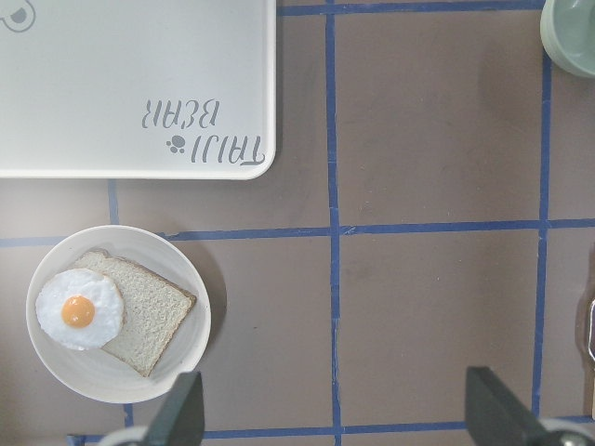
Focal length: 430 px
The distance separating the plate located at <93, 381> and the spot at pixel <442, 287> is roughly 40.8 cm.
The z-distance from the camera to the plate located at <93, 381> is 48.4 cm.
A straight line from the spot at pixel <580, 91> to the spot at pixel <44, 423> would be 72.1 cm long.
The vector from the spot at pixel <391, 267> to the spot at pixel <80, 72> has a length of 40.1 cm.
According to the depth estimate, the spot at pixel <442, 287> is 49.6 cm from the camera.
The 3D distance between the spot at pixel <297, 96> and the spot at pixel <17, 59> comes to 30.3 cm.
